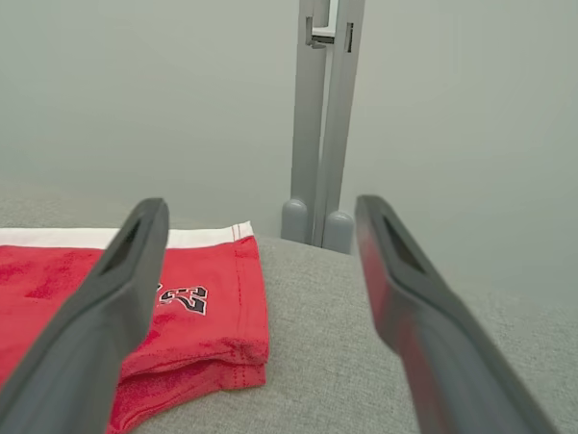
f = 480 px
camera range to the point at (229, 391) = 269 millimetres.
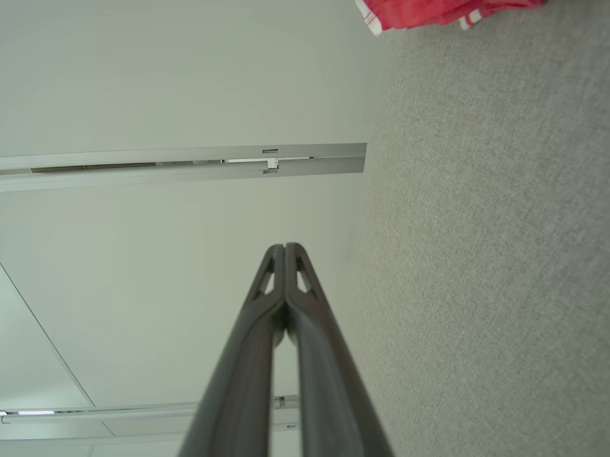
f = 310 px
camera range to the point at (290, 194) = 767 millimetres.
